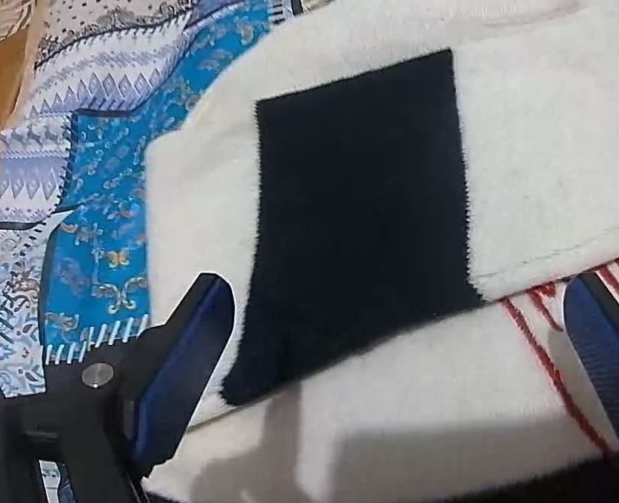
depth from camera for pixel (523, 16)
[mm]

Maybe 201 mm.

Quick one: depth of pixel (129, 268)? [mm]

Looks like 260 mm.

Farther one, pixel (394, 443) or pixel (34, 243)?

Pixel (34, 243) is farther.

How far into the scene is pixel (495, 206), counting from the camera? [mm]

I'd say 167 mm.

Range to pixel (152, 401)? [mm]

Somewhere near 79 mm.

Distance of pixel (187, 389) from the lens? [mm]

93 mm from the camera.

Distance of pixel (523, 16) relative to pixel (34, 243)? [mm]

About 372 mm.

